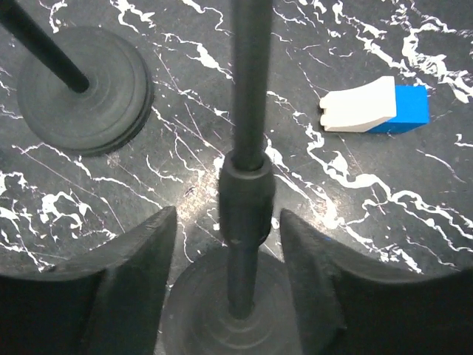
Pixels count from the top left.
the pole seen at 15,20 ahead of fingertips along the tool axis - 8.6 centimetres.
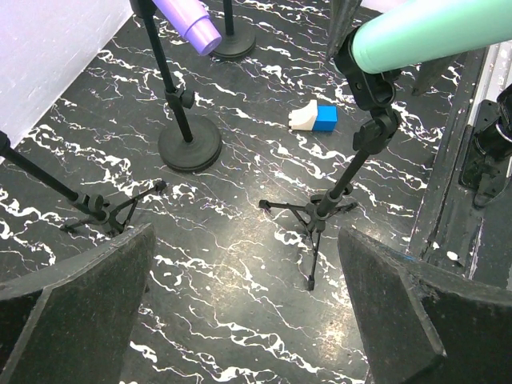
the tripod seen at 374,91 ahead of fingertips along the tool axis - 11.1 centimetres.
